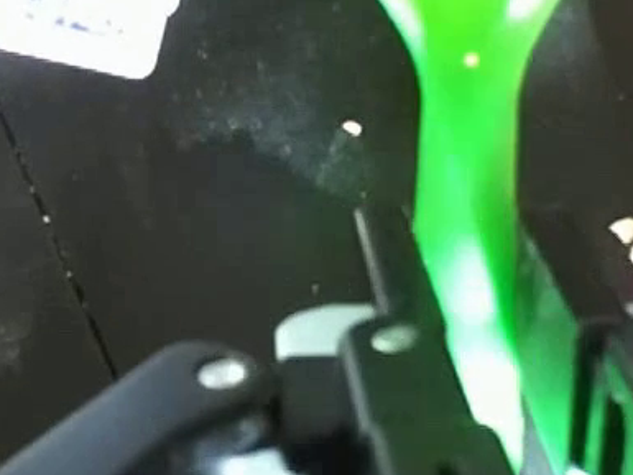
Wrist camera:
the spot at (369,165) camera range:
24.0 centimetres
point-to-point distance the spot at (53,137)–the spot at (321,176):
5.4 centimetres
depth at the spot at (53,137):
23.4 centimetres
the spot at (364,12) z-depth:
23.1 centimetres
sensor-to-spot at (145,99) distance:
23.3 centimetres
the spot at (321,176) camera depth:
24.0 centimetres
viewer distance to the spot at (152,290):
24.5 centimetres
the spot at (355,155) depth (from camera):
23.9 centimetres
